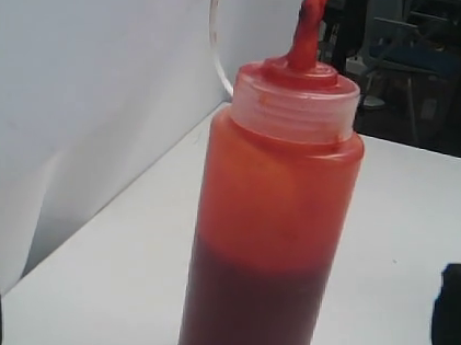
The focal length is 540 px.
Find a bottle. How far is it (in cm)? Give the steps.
Position in the image: (271, 261)
Edges: (203, 180), (344, 220)
Apparent size = sqrt((344 - 203)^2 + (220 - 180)^2) = 147 px
Real size: about 6.5 cm
Distance from the camera = focal length * real size / apparent size = 540 * 6.5 / 147 = 23.9 cm
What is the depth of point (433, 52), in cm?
301.3
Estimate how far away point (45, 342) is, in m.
0.311
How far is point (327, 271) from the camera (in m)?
0.254
